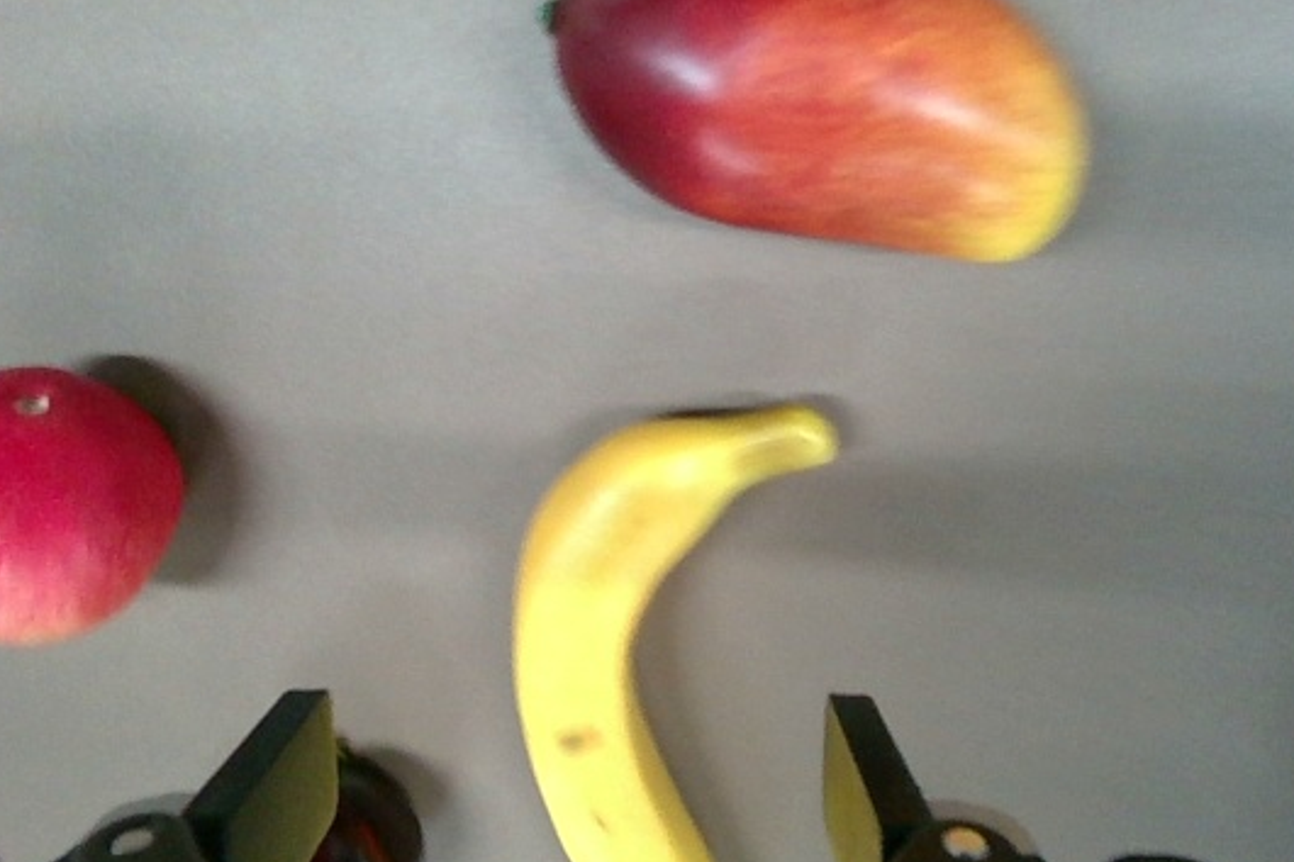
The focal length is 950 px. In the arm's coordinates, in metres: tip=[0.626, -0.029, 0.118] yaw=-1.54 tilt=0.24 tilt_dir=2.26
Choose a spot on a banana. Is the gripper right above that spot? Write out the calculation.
Banana: at (605, 631)
Going straight down, the gripper lands at: (661, 554)
Gap right in the picture ≈ -0.015 m
Gap up in the picture ≈ -0.023 m
Picture right, in the arm's axes = (cos(yaw), sin(yaw)) = (cos(-1.54), sin(-1.54)) = (0.031, -1.000)
Picture up, in the arm's axes = (-sin(yaw), cos(yaw)) = (1.000, 0.031)
Move = gap right × picture right + gap up × picture up = -0.015 × (0.031, -1.000) + (-0.023) × (1.000, 0.031) = (-0.023, 0.014) m
Target = tip + move = (0.626, -0.029) + (-0.023, 0.014) = (0.603, -0.015) m
Length of the move = √((-0.023)² + 0.014²) = 0.027 m
Lined up (within 0.02 m)? 0.027 ≥ 0.02, so no
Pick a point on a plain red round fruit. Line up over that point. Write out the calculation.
Plain red round fruit: at (20, 505)
Going straight down, the gripper lands at: (661, 554)
Gap right in the picture ≈ -0.166 m
Gap up in the picture ≈ 0.017 m
Picture right, in the arm's axes = (cos(yaw), sin(yaw)) = (cos(-1.54), sin(-1.54)) = (0.031, -1.000)
Picture up, in the arm's axes = (-sin(yaw), cos(yaw)) = (1.000, 0.031)
Move = gap right × picture right + gap up × picture up = -0.166 × (0.031, -1.000) + 0.017 × (1.000, 0.031) = (0.012, 0.167) m
Target = tip + move = (0.626, -0.029) + (0.012, 0.167) = (0.638, 0.138) m
Length of the move = √(0.012² + 0.167²) = 0.167 m
Lined up before moving (within 0.02 m)? 0.167 ≥ 0.02, so no
